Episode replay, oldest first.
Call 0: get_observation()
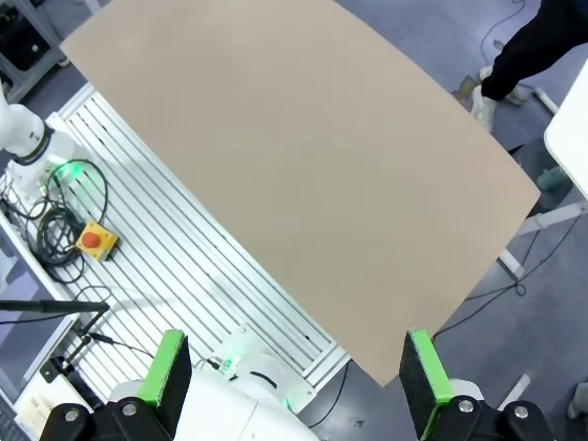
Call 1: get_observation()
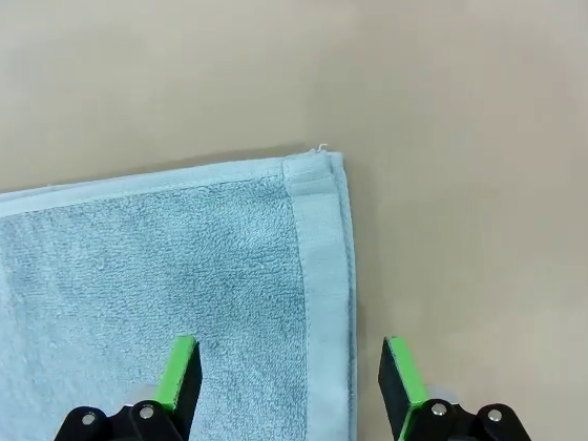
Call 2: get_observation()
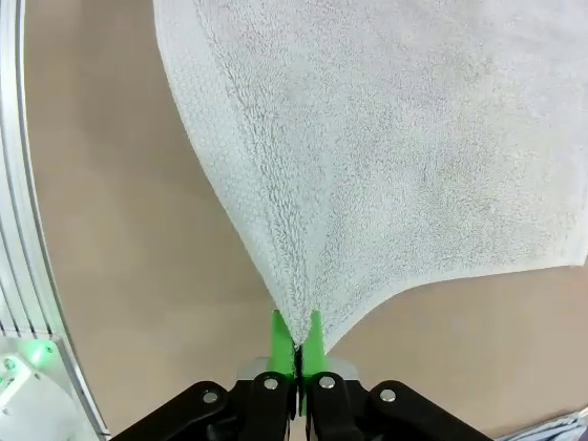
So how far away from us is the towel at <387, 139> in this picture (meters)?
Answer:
0.202 metres
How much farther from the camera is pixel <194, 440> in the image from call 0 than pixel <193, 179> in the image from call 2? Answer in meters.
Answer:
0.203 metres
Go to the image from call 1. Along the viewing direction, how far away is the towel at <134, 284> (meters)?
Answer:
0.166 metres
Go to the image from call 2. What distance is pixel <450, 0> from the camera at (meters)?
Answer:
0.188 metres
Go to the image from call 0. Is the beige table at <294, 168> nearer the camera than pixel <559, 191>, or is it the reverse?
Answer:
the beige table at <294, 168>
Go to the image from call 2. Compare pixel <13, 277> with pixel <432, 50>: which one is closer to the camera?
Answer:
pixel <432, 50>
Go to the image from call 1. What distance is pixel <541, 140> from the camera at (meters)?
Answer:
0.145 metres
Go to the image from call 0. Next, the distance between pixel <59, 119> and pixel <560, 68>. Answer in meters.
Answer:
2.675 metres
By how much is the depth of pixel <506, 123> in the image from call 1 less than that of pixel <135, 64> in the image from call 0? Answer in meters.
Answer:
0.689 metres
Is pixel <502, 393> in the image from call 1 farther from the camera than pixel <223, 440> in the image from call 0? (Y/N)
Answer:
N
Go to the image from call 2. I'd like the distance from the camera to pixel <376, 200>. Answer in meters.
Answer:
0.208 metres
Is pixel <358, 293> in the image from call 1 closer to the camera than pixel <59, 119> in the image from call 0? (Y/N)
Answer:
Y
